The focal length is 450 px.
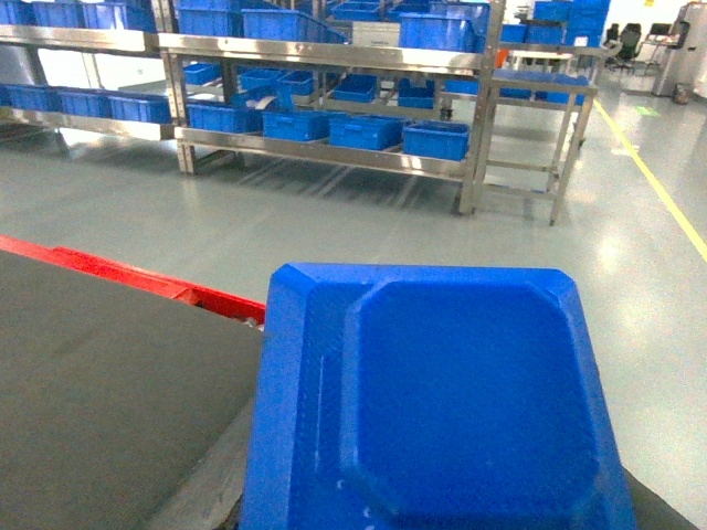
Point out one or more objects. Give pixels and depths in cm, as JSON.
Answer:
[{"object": "belt", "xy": [101, 375], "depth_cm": 38.1}]

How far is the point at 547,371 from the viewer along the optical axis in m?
0.062

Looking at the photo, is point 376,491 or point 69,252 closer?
point 376,491

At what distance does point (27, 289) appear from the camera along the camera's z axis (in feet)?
1.582

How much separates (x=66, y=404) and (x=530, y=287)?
0.397 m

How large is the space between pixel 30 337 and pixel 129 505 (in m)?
0.226

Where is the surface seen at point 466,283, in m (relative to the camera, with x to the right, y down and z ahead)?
(0.015, 0.001, 0.066)

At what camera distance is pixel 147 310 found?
0.464 meters

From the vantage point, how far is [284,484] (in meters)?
0.061

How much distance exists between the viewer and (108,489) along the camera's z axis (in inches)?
11.57

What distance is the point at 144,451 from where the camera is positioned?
0.322 metres

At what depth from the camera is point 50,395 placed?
0.357 m

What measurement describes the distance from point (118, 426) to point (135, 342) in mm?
102

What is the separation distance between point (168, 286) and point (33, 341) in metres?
0.137

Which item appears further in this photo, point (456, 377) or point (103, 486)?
point (103, 486)

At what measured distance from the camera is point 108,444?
32.3cm

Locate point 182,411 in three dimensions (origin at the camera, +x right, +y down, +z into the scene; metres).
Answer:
(-0.144, 0.107, 0.356)

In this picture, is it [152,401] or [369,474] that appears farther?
[152,401]
